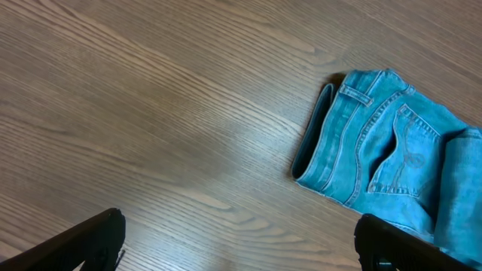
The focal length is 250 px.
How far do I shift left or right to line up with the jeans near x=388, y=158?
The TCP must translate sideways to align with the jeans, by 224 mm to the right.
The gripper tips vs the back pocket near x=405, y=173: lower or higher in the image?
The gripper tips are lower in the image.
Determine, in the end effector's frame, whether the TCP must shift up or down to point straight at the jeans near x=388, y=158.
In the gripper's own frame, the vertical direction toward the jeans near x=388, y=158 is down.
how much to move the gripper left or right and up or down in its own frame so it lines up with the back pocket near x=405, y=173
To center the back pocket near x=405, y=173 on the tool axis, the gripper moves 257 mm to the right and 148 mm down.
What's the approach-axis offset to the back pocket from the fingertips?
The forward offset of the back pocket from the gripper's fingertips along the tool axis is 246 mm.
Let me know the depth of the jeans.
From where the picture was taken, the jeans are about 369 mm away.
